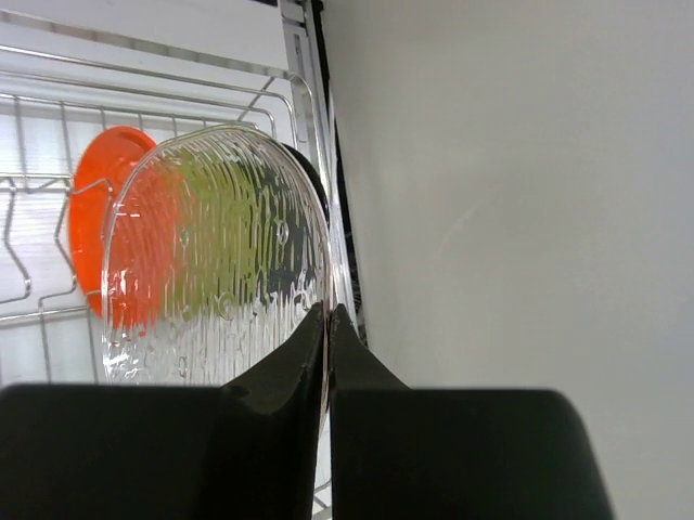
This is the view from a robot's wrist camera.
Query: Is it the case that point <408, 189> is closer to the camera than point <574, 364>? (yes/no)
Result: No
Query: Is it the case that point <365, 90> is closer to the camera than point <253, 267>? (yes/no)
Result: No
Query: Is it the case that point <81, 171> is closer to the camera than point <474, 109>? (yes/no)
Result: Yes
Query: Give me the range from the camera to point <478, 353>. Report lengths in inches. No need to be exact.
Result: 18 inches
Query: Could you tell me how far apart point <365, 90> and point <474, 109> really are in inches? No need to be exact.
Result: 7 inches
